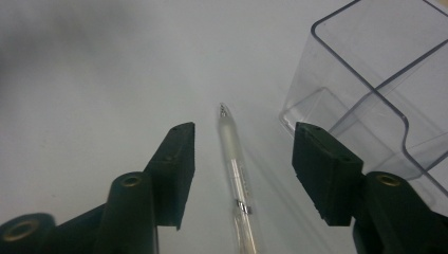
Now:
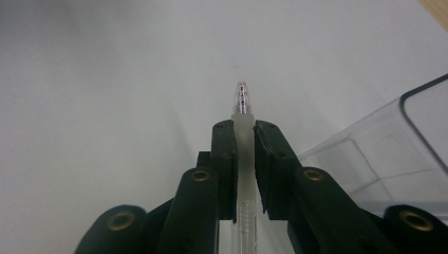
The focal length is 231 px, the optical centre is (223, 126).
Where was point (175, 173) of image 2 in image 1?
hidden
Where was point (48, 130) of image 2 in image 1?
[90, 128]
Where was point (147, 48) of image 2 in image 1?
[151, 55]
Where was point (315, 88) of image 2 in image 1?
[290, 54]
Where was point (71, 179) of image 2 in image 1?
[112, 158]
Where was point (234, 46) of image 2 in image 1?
[218, 37]
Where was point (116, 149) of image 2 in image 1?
[141, 132]
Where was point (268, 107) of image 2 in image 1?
[253, 77]
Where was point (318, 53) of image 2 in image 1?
[289, 26]
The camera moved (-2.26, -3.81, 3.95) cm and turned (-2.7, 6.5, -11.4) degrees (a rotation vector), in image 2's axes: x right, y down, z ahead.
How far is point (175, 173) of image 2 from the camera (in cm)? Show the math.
Match in image 1: hidden, so can't triangulate
Estimated depth ~ 16.0 cm
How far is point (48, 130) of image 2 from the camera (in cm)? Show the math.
Match in image 1: (90, 128)
Lens distortion: small
With the camera's turn undone = (90, 128) rotated by (2.7, -6.5, 11.4) degrees = (56, 86)
Parallax in y = 86 - 130 = -44 px
Pixels from centre = 86 - 126 = -40 px
Depth = (focal length * move down - pixels from centre * move ahead) / parallax = (231 * (-3.81) - (-40) * 3.95) / (-44) = (-880.11 - (-158)) / (-44) = -722.11 / (-44) = 16.4 cm
